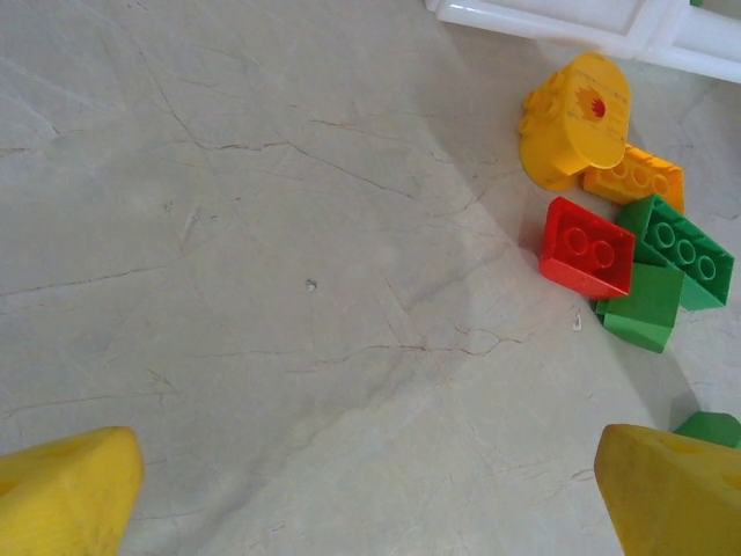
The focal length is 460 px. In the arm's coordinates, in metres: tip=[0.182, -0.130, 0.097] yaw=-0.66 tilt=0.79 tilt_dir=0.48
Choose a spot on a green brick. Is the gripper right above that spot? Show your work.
Green brick: at (679, 247)
Going straight down, the gripper lands at: (279, 426)
Gap right in the picture ≈ 0.204 m
Gap up in the picture ≈ 0.084 m
Picture right, in the arm's axes = (cos(yaw), sin(yaw)) = (cos(-0.66), sin(-0.66)) = (0.790, -0.613)
Picture up, in the arm's axes = (-sin(yaw), cos(yaw)) = (0.613, 0.790)
Move = gap right × picture right + gap up × picture up = 0.204 × (0.790, -0.613) + 0.084 × (0.613, 0.790) = (0.213, -0.059) m
Target = tip + move = (0.182, -0.130) + (0.213, -0.059) = (0.395, -0.189) m
Length of the move = √(0.213² + (-0.059)²) = 0.221 m
Lined up (within 0.02 m)? 0.221 ≥ 0.02, so no
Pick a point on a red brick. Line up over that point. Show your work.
Red brick: at (585, 247)
Going straight down, the gripper lands at: (279, 426)
Gap right in the picture ≈ 0.133 m
Gap up in the picture ≈ 0.075 m
Picture right, in the arm's axes = (cos(yaw), sin(yaw)) = (cos(-0.66), sin(-0.66)) = (0.790, -0.613)
Picture up, in the arm's axes = (-sin(yaw), cos(yaw)) = (0.613, 0.790)
Move = gap right × picture right + gap up × picture up = 0.133 × (0.790, -0.613) + 0.075 × (0.613, 0.790) = (0.151, -0.022) m
Target = tip + move = (0.182, -0.130) + (0.151, -0.022) = (0.333, -0.152) m
Length of the move = √(0.151² + (-0.022)²) = 0.153 m
Lined up before the move (within 0.02 m)? 0.153 ≥ 0.02, so no
